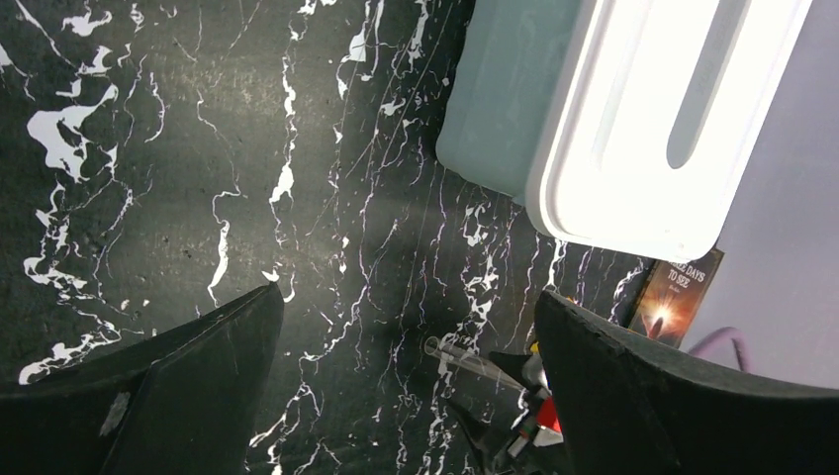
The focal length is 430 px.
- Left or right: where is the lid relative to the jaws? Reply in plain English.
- With respect to the fingers, the lid is located on the right.
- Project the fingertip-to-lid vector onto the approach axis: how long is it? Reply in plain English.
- Along where the gripper points, the separation between its tips and the lid is 152 millimetres.
